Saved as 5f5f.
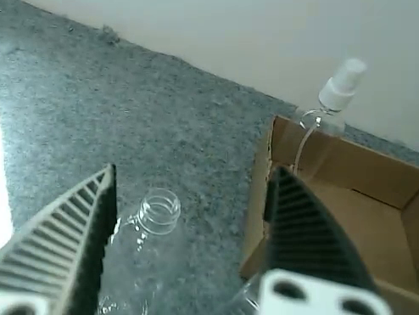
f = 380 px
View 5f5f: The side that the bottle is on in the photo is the right.
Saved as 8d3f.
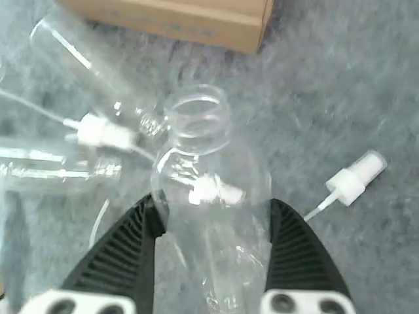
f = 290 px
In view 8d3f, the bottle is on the left.
